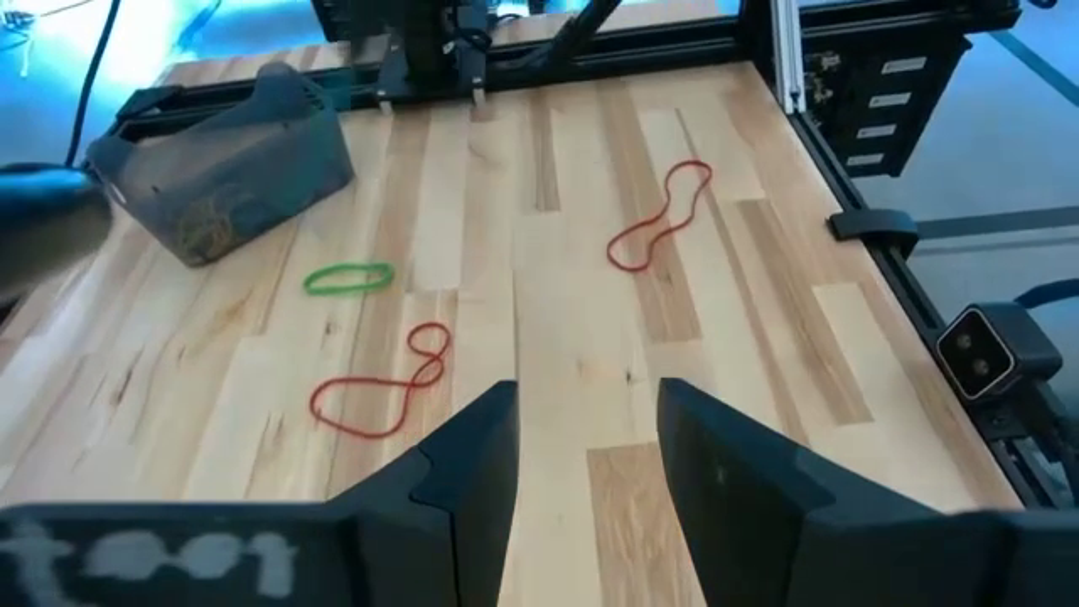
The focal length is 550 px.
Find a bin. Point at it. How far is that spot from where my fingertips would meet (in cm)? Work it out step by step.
Where the fingertips would meet: pixel (593, 405), depth ~ 11.0 cm
Bin: pixel (228, 161), depth ~ 45.4 cm
Forward = object depth - fingertip depth = 45.4 - 11.0 = 34.4 cm
Right of the fingertips ~ -27.3 cm
Down from the fingertips ~ -14.4 cm
Distance = sqrt(forward**2 + right**2 + down**2) = sqrt(34.4**2 + (-27.3)**2 + (-14.4)**2) = 46.2 cm
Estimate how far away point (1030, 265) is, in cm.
147.3
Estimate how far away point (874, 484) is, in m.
0.065
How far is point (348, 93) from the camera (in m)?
0.633
